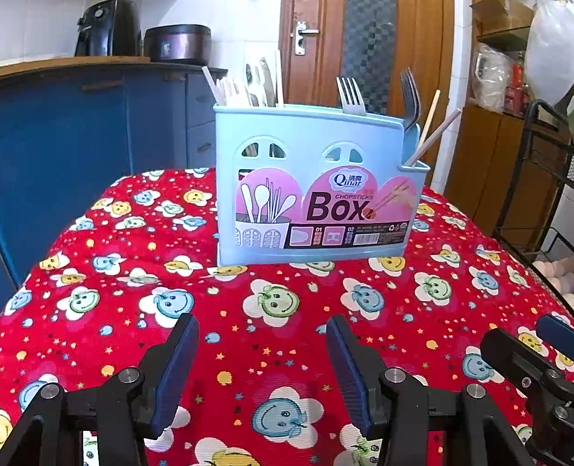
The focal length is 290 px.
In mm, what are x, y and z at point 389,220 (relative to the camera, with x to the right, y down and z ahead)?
(94, -12, 249)

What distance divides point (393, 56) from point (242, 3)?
0.78 metres

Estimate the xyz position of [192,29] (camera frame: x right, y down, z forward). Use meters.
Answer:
(-0.378, -0.871, 0.938)

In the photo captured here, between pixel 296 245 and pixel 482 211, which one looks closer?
pixel 296 245

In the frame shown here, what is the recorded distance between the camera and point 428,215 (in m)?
0.40

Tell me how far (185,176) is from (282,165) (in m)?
0.27

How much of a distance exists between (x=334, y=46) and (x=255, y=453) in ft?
4.76

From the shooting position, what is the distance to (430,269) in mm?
249

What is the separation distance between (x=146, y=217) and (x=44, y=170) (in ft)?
1.12

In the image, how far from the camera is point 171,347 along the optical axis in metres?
0.09

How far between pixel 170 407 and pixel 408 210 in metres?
0.25

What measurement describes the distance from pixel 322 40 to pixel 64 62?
1.13 m

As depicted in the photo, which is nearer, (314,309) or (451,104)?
(314,309)

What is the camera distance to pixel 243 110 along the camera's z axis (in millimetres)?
182

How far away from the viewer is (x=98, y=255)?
0.25 m

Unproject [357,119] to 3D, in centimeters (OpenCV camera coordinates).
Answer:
(5.3, -8.3, 19.4)

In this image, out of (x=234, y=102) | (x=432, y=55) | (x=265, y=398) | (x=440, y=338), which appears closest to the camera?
(x=265, y=398)

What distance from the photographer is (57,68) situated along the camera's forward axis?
0.35m

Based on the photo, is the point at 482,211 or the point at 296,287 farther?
the point at 482,211

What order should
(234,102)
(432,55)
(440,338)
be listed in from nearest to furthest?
(440,338) < (234,102) < (432,55)

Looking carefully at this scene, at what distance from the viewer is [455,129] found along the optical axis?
122.2 centimetres

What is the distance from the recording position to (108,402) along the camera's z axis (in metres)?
0.06

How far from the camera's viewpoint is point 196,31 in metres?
0.95
